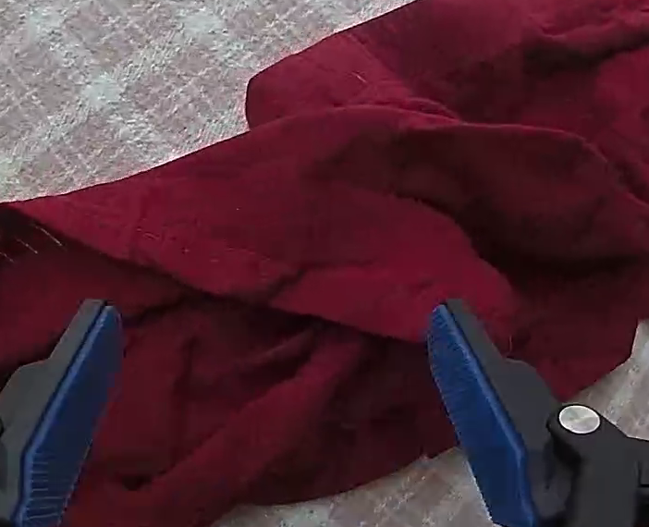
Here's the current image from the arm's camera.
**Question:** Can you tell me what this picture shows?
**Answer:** A crumpled piece of dark red fabric lies on a pale checked surface, with the two blue-padded fingers of a gripper reaching in from the bottom.

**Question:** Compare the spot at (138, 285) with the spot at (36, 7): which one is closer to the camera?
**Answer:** spot at (138, 285)

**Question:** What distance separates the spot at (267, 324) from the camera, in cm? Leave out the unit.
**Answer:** 17.8

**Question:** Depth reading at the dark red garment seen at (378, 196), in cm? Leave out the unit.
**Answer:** 18.1

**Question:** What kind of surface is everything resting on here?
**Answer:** It's a pale, textured surface with a faded pinkish and whitish checked pattern.

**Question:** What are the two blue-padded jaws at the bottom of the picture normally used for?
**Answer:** Gripping and picking things up

